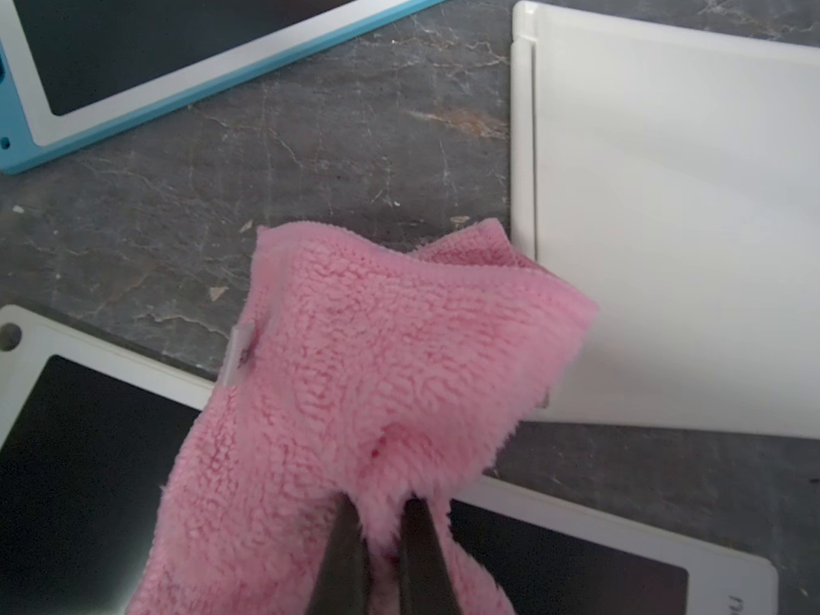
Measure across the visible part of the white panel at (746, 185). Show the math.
Physical span ≈ 16.0 cm
Edge pixels: (727, 431), (758, 40)
Span in pixels = √((758 - 727)² + (431 - 40)²) = 392 px
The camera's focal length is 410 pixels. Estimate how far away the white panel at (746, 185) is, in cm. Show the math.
Distance from the camera = focal length · physical span / span in pixels = 410 · 16.0 / 392 = 16.7 cm
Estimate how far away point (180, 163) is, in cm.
15.2
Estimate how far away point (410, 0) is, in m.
0.17
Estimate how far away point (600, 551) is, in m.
0.12
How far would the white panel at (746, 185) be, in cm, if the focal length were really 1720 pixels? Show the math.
Distance from the camera = focal length · physical span / span in pixels = 1720 · 16.0 / 392 = 70.2 cm
